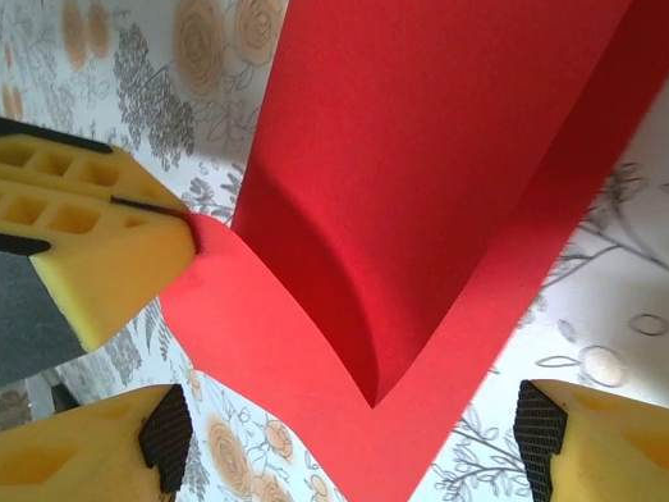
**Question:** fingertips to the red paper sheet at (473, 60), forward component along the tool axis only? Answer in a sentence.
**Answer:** Ignoring sideways offset, the red paper sheet at (473, 60) is ahead of the fingertips along the gripper's axis by 4.1 cm.

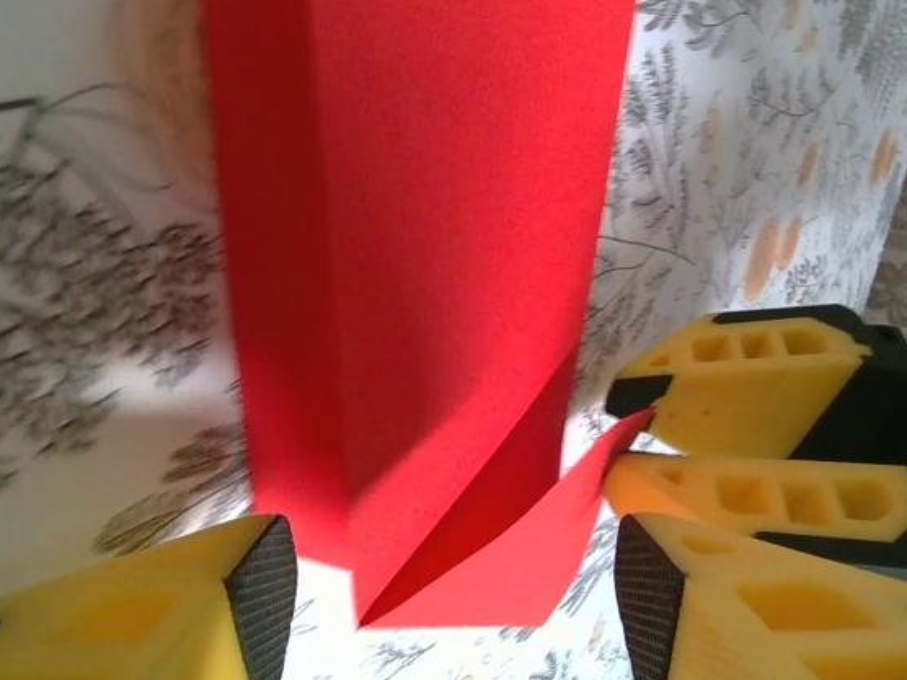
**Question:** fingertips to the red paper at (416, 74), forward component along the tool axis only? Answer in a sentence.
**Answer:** Ignoring sideways offset, the red paper at (416, 74) is ahead of the fingertips along the gripper's axis by 3.6 cm.

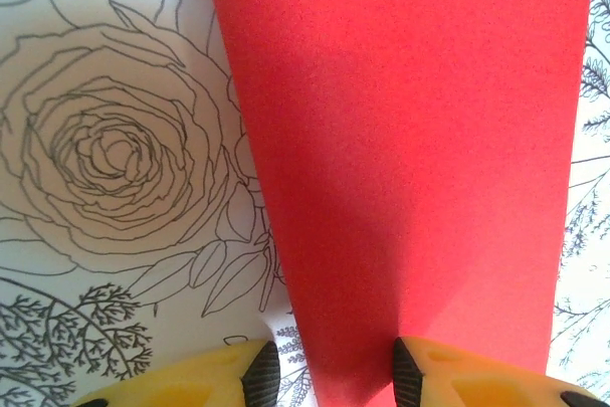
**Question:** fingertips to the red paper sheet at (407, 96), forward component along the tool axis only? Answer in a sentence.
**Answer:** Ignoring sideways offset, the red paper sheet at (407, 96) is ahead of the fingertips along the gripper's axis by 1.4 cm.

